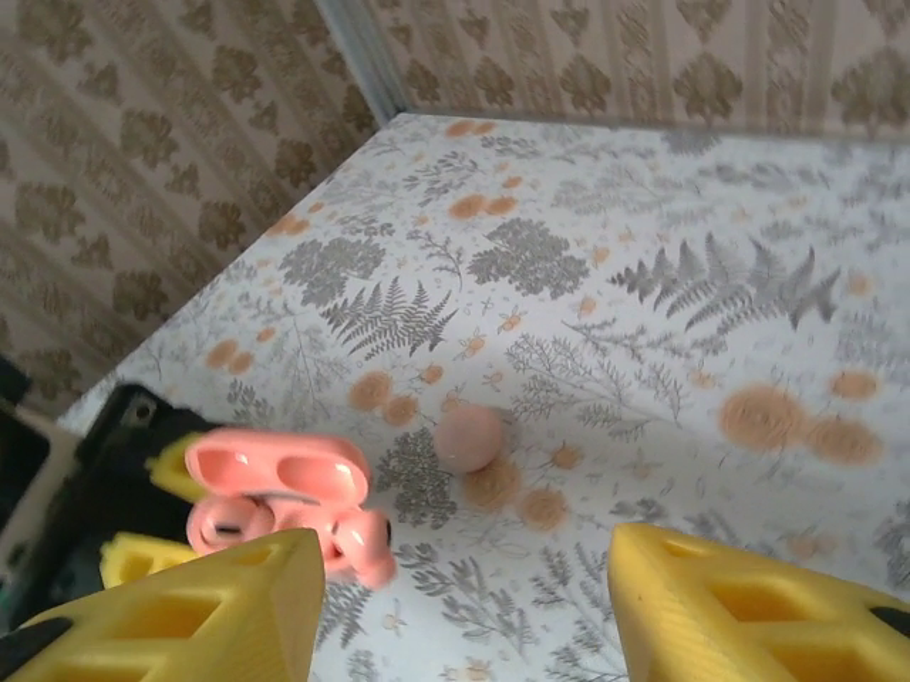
Q: Taking x as the pixel column, increasing rightward, which object would argmax over x return: the pink disc seen at 469,436 or the tiny glossy salmon-pink earbud seen at 235,519?
A: the pink disc
Q: After swapping the tiny glossy salmon-pink earbud seen at 235,519 with the pink disc seen at 469,436, is the pink disc seen at 469,436 on the left or right side of the tiny glossy salmon-pink earbud seen at 235,519, as seen by the camera?
A: left
Q: If this scene were split into depth-ordered layers for compositing, would the layer for the pink disc seen at 469,436 sit above the layer for the tiny glossy salmon-pink earbud seen at 235,519?
A: no
Q: With the camera turning leftward, would whatever is at the centre of the current view leave the shot later or earlier than the salmon-pink charging case seen at 270,482?
A: earlier
